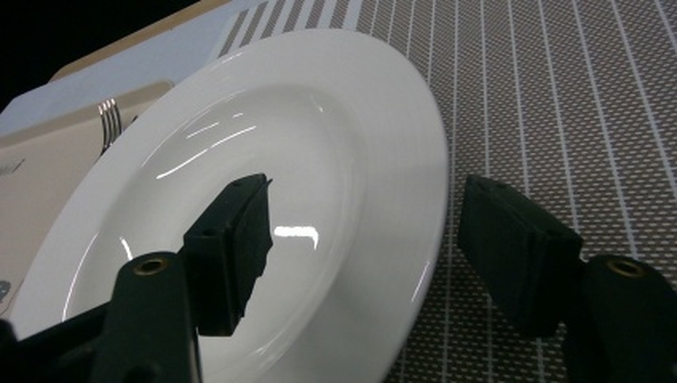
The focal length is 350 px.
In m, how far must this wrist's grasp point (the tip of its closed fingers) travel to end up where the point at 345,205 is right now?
0.03

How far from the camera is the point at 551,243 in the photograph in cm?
6.6

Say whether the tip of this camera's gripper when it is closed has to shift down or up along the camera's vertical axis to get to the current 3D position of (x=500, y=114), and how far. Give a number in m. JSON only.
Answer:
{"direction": "up", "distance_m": 0.039}

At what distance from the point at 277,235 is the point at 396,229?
7.0 centimetres

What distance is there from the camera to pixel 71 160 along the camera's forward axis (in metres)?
0.32

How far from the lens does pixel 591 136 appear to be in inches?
4.85

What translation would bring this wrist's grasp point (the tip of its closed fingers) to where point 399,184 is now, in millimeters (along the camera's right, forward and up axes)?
(10, -5, 9)

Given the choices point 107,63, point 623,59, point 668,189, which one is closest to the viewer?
point 668,189

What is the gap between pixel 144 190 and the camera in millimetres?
196

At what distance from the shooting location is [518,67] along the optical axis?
5.99 inches

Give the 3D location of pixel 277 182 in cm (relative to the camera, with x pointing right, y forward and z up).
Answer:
(-3.0, 17.3, 0.4)

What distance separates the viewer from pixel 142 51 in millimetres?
402

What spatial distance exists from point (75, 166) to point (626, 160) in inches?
15.00

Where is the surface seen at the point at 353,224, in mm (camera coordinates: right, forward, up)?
(5, 116, -11)

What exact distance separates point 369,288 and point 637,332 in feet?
0.19

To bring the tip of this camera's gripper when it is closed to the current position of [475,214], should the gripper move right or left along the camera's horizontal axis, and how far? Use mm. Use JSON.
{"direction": "right", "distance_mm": 27}

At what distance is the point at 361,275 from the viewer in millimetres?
100

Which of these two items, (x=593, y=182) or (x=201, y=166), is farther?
(x=201, y=166)

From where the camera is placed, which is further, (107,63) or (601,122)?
(107,63)

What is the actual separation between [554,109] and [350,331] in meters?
0.12

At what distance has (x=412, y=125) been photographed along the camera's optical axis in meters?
0.12

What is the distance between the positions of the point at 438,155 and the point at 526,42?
0.10 meters

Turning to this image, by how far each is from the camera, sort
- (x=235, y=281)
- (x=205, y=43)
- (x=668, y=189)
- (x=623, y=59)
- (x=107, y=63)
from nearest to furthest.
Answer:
(x=235, y=281)
(x=668, y=189)
(x=623, y=59)
(x=205, y=43)
(x=107, y=63)

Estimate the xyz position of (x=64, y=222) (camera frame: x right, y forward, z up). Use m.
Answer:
(-0.149, 0.188, -0.017)

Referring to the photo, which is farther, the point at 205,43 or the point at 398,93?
the point at 205,43

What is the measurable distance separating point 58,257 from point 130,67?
29.5cm

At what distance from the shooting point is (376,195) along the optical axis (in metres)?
0.11
